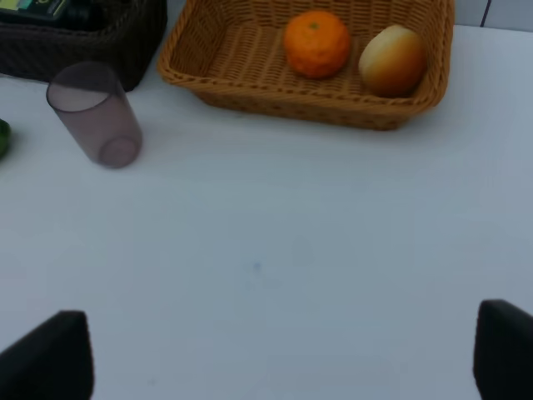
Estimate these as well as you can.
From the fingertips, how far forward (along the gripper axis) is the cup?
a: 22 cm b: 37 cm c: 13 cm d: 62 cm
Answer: b
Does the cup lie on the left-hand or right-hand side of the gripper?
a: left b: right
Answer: a
